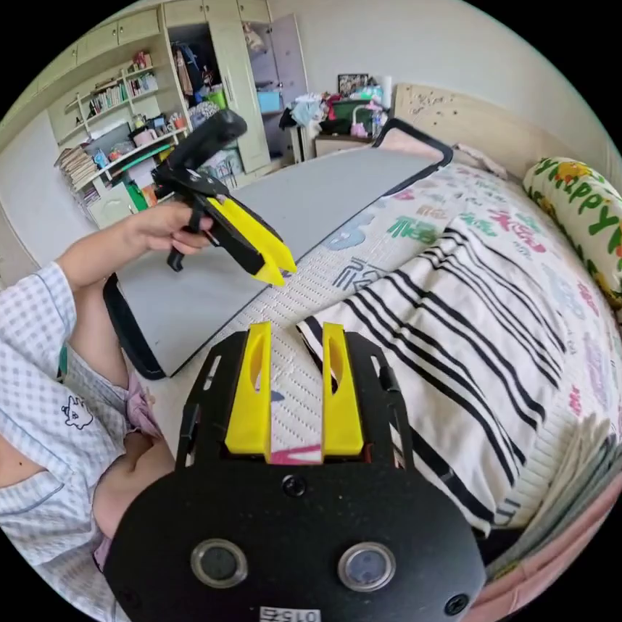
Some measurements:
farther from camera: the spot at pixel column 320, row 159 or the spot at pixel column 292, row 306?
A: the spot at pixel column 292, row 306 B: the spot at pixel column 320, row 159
B

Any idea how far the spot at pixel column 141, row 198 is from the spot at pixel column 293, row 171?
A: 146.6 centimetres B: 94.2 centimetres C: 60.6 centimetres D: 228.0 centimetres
D

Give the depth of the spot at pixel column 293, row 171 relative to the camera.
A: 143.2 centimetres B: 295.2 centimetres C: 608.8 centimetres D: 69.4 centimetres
D

